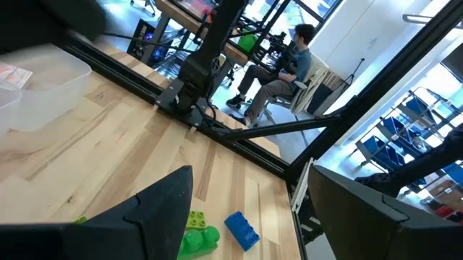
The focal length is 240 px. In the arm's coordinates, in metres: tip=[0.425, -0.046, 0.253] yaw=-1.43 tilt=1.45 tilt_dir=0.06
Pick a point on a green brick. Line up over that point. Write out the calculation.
Green brick: pixel (198, 245)
Spot straight below the gripper: below the image
Offset right in the image ≈ 0.075 m
Offset up in the image ≈ 0.131 m
Image right, in the arm's axes = (cos(yaw), sin(yaw)) = (cos(-1.43), sin(-1.43)) = (0.140, -0.990)
Image up, in the arm's axes = (-sin(yaw), cos(yaw)) = (0.990, 0.140)
Move = offset right × image right + offset up × image up = 0.075 × (0.140, -0.990) + 0.131 × (0.990, 0.140) = (0.140, -0.056) m
Goal = tip + move = (0.425, -0.046) + (0.140, -0.056) = (0.565, -0.102) m
Distance to move = √(0.140² + (-0.056)²) = 0.151 m
Lined up before moving (within 0.02 m)? 0.151 ≥ 0.02, so no
